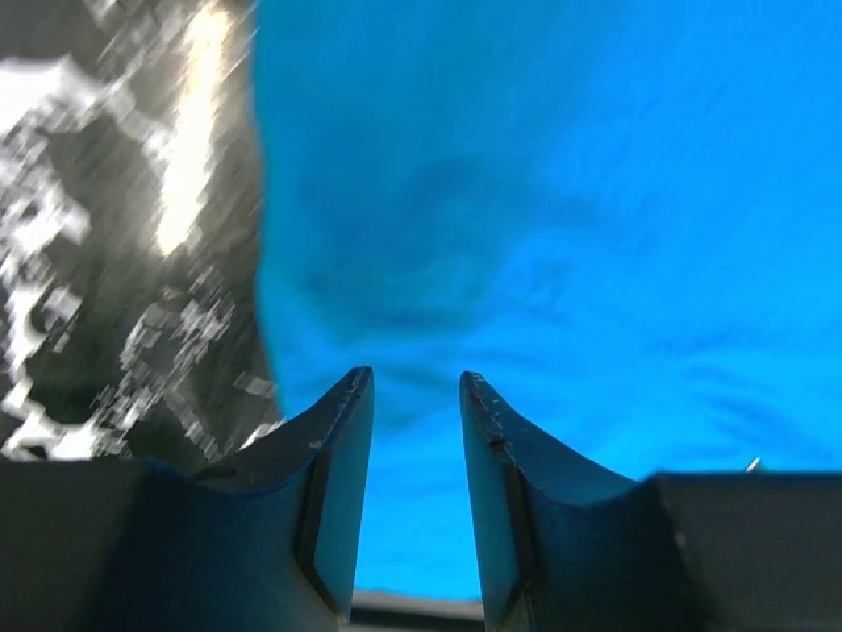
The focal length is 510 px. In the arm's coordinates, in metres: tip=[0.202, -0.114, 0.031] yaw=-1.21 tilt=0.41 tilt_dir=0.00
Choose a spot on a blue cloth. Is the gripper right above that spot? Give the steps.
Blue cloth: at (569, 200)
Where the gripper would land: (406, 346)
Gap right in the image ≈ 0.049 m
Gap up in the image ≈ 0.048 m
Image right, in the arm's axes = (cos(yaw), sin(yaw)) = (cos(-1.21), sin(-1.21)) = (0.353, -0.936)
Image up, in the arm's axes = (-sin(yaw), cos(yaw)) = (0.936, 0.353)
Move = gap right · image right + gap up · image up = 0.049 · (0.353, -0.936) + 0.048 · (0.936, 0.353) = (0.062, -0.029) m
Goal = tip + move = (0.202, -0.114) + (0.062, -0.029) = (0.264, -0.143) m
Length of the move = √(0.062² + (-0.029)²) = 0.068 m
Lined up (within 0.02 m)? 0.068 ≥ 0.02, so no
